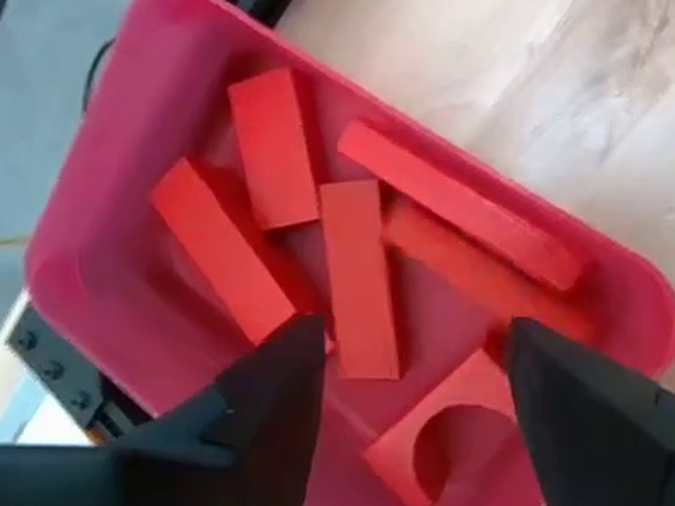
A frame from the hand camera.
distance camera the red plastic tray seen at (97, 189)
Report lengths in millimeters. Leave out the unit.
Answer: 203
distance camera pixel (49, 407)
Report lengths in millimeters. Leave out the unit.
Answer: 282
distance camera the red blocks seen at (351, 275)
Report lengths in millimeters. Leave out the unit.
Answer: 202
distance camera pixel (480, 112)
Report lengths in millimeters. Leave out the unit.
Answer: 197
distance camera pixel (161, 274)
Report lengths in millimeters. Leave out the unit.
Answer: 240
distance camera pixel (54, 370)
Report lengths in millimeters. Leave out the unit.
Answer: 262
